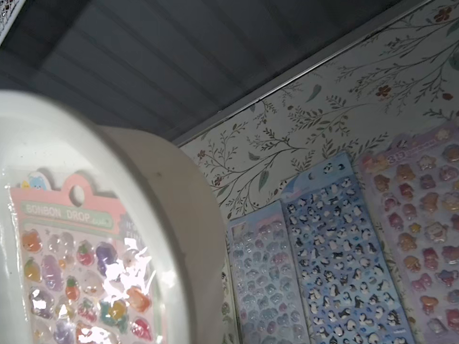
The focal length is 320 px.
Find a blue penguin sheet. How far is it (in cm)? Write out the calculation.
Pixel: (353, 308)
Edge pixels: (299, 281), (381, 252)
Apparent size = √((381 − 299)² + (281 − 252)²) = 87 px
Actual size ≈ 9.5 cm
Distance from the camera = focal length × actual size / apparent size = 320 × 9.5 / 87 = 34.9 cm
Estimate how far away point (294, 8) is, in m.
0.43
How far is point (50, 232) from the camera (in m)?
0.15
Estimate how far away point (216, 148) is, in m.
0.57
